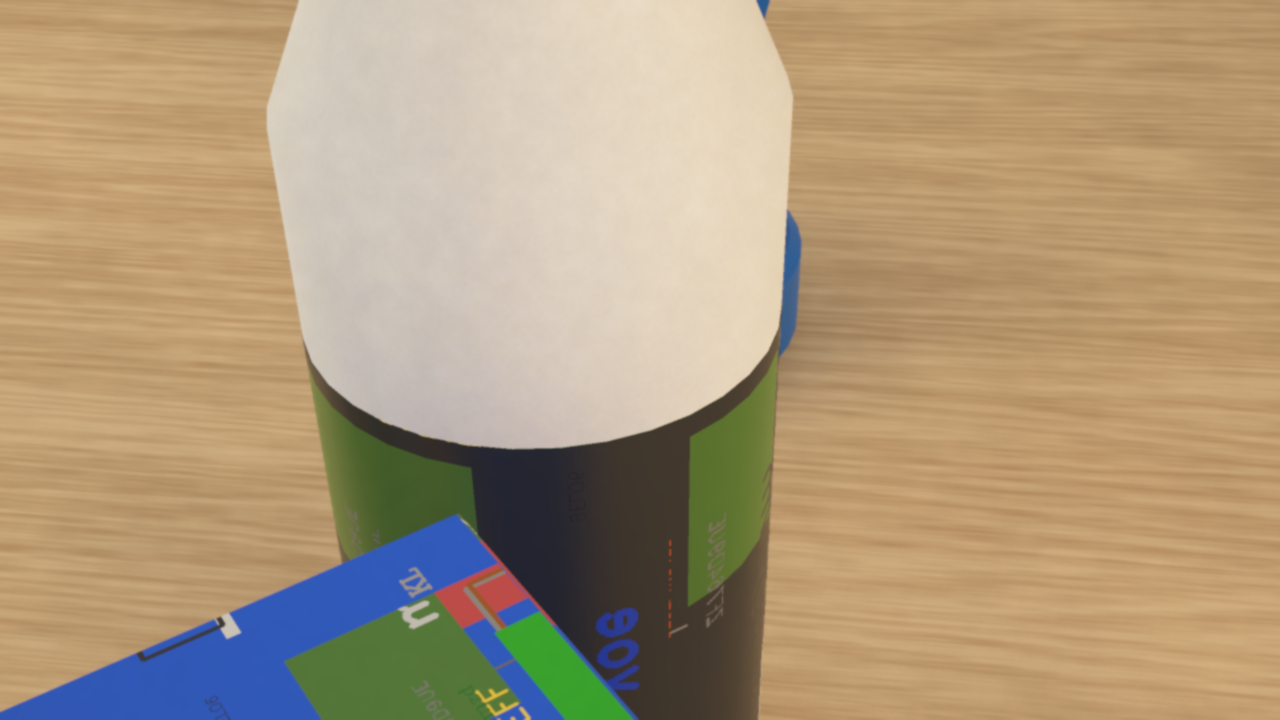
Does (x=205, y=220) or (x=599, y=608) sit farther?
(x=205, y=220)

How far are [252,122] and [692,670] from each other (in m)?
0.437

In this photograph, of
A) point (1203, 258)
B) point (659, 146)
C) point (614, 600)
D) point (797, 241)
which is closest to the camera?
point (659, 146)

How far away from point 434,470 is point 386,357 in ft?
0.062

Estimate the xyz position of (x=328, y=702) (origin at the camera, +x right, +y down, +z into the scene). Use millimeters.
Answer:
(-32, 35, 151)

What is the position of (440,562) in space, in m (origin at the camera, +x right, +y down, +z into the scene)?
(-0.022, 0.023, 0.168)

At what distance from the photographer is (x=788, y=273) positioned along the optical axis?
0.462 m

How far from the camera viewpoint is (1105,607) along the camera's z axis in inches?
15.31

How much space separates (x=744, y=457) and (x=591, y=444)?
0.032m

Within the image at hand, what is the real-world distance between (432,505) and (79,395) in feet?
0.950

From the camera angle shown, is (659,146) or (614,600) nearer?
(659,146)

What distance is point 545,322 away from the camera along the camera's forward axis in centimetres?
19.5

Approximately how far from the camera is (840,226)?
1.793 feet

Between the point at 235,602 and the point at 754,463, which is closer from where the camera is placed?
the point at 754,463

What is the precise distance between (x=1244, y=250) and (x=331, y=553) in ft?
1.105

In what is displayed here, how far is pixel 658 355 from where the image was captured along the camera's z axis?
204 mm

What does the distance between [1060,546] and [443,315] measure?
0.855ft

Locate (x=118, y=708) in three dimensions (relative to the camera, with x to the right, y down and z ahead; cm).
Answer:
(-5.3, 3.5, 15.1)

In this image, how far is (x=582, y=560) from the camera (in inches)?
8.69

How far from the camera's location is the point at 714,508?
229mm

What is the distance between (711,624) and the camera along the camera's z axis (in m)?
0.243

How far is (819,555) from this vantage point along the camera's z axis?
0.406 metres

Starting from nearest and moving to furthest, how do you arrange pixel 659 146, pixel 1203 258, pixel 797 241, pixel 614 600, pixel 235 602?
pixel 659 146 → pixel 614 600 → pixel 235 602 → pixel 797 241 → pixel 1203 258
